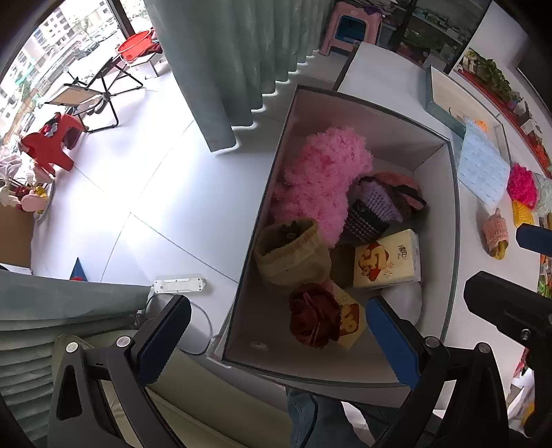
When you look at this photo, can you tell me which of the two, pixel (130, 340) or pixel (454, 260), is positioned farther away from the camera that took it? Tell me briefly.
Of pixel (130, 340) and pixel (454, 260), the camera is farther from pixel (454, 260).

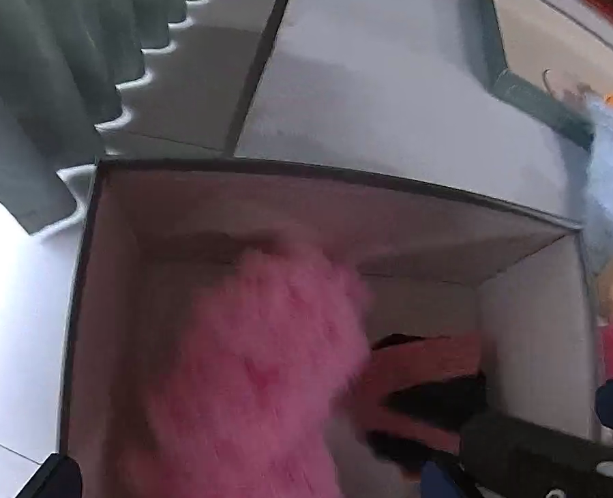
When you look at this photo, can you tell me which of the two, pixel (449, 288) or pixel (192, 117), is positioned farther away from the camera that took it? Tell me briefly.
Of pixel (449, 288) and pixel (192, 117), the camera is farther from pixel (192, 117).

